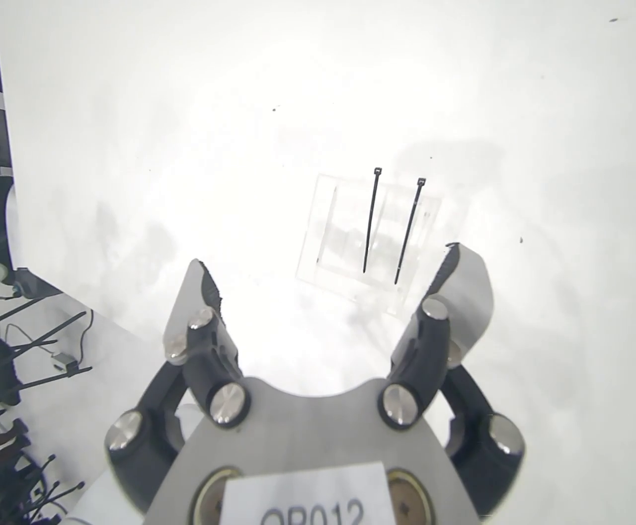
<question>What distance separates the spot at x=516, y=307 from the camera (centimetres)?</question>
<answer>17.9</answer>
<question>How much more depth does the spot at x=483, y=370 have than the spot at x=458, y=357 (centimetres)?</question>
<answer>12.0</answer>
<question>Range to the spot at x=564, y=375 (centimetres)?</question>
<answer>17.5</answer>
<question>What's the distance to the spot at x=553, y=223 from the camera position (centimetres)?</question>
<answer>16.3</answer>
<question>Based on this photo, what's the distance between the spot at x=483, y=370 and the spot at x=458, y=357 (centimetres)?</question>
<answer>16.8</answer>
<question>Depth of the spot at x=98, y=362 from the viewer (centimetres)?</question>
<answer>186.0</answer>
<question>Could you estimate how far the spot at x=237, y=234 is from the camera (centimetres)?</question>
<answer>26.3</answer>
